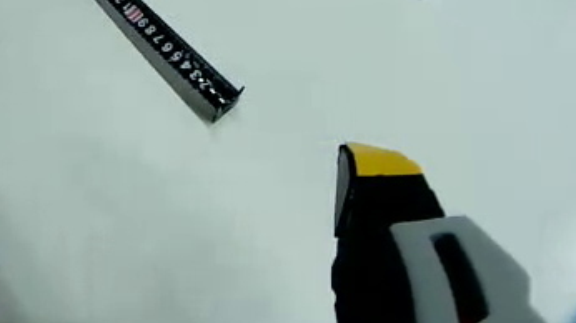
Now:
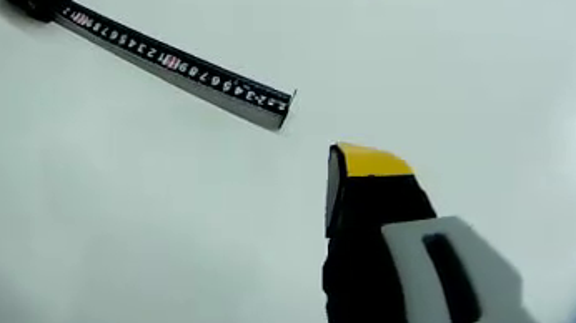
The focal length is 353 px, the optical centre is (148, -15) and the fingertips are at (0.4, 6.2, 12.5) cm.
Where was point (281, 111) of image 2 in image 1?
[219, 103]
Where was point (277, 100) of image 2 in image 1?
[221, 91]
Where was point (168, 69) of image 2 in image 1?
[128, 20]
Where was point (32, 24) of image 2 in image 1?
out of view
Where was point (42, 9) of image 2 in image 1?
out of view
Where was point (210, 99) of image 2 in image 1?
[155, 64]
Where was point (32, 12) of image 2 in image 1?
out of view
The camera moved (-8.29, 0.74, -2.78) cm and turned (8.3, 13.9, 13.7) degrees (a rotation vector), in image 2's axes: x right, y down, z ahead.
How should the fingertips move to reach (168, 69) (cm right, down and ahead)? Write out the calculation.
In image 1: (128, 20)
Lens distortion: small
With the camera's turn undone = (128, 20) rotated by (-8.3, -13.9, -13.7) degrees = (54, 90)
Shift in x = 54 - 168 = -114 px
Pixels from centre = 54 - 148 = -94 px
Depth = (focal length * move right - pixels from centre * move ahead) / shift = (353 * (-8.29) - (-94) * (-2.78)) / (-114) = (-2926.37 - 261.32) / (-114) = -3187.69 / (-114) = 28.0 cm
Right of the camera = (x - centre x) * depth / focal length = (168 - 148) * 28.0 / 353 = 1.6 cm
Down from the camera = (y - centre y) * depth / focal length = (69 - (-15)) * 28.0 / 353 = 6.7 cm
From the fingertips = (right, down, depth) - fingertips = (1.6, 6.7, 28.0) - (0.4, 6.2, 12.5) = (1.2, 0.5, 15.5) cm
If I closed now, would that point be between the fingertips? no
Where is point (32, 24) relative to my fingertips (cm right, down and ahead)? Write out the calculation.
In image 1: out of view, so can't triangulate
Depth: about 33.4 cm
Right of the camera: about -11.4 cm
Down from the camera: about 3.8 cm
From the fingertips = (right, down, depth) - fingertips = (-11.4, 3.8, 33.4) - (0.4, 6.2, 12.5) = (-11.8, -2.4, 20.9) cm
If I closed now, would that point be between the fingertips? no
